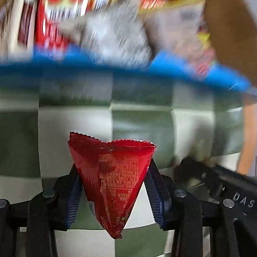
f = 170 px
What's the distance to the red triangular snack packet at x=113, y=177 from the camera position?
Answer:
8.5 cm
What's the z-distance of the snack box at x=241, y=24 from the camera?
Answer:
15.6 cm
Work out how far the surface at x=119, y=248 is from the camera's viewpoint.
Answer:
17.0 cm
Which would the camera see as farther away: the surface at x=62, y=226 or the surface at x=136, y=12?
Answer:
the surface at x=136, y=12
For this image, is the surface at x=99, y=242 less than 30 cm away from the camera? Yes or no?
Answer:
yes
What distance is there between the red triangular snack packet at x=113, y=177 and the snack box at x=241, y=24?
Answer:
24.7 cm
